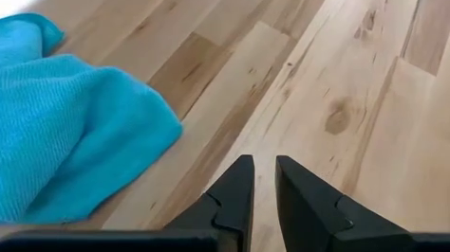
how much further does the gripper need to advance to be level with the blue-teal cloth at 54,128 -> around 7.0 centimeters
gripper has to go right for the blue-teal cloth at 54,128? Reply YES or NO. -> NO
